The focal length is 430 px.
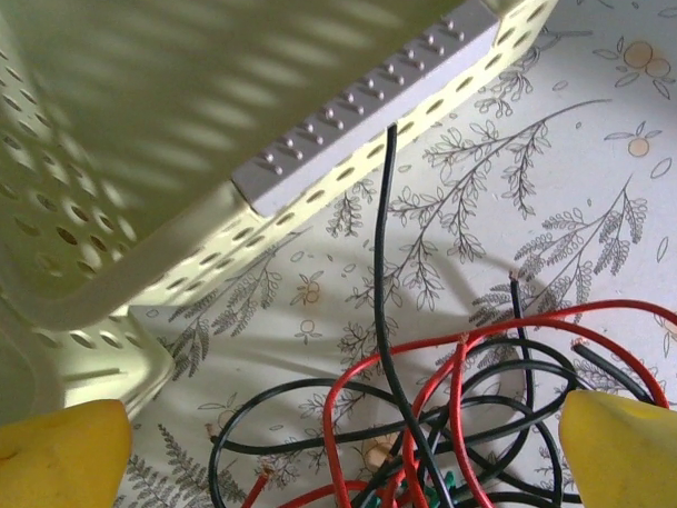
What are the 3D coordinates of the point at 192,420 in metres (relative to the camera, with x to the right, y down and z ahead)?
(-0.062, 0.071, 0.183)

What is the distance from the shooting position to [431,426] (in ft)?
0.547

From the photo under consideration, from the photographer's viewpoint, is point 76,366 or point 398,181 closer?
point 76,366

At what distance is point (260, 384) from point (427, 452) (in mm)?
85

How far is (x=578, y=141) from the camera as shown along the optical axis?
18.5 cm

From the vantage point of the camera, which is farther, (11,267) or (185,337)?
(185,337)

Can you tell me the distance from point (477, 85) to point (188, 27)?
0.141 meters

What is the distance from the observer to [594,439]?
8.2 cm

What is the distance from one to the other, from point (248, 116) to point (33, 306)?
0.124 meters

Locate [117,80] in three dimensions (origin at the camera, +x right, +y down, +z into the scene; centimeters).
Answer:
(-10.9, -8.5, 21.1)

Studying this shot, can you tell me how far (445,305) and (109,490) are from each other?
133mm

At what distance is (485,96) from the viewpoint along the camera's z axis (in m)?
0.193

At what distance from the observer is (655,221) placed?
0.576ft

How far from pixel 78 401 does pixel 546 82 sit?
21.2cm

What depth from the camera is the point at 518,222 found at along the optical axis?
0.596 ft

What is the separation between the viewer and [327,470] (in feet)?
0.569

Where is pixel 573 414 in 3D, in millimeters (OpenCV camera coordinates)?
(48, 33, 88)

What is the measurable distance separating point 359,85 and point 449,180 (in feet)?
0.297

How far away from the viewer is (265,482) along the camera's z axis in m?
0.175

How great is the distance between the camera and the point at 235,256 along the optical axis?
0.549 ft

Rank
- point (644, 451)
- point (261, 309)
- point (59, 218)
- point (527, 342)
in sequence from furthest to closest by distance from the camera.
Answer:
1. point (261, 309)
2. point (527, 342)
3. point (59, 218)
4. point (644, 451)

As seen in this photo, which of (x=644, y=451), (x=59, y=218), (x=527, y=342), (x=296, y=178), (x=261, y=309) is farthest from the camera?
(x=261, y=309)

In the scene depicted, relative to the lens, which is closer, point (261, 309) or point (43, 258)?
point (43, 258)
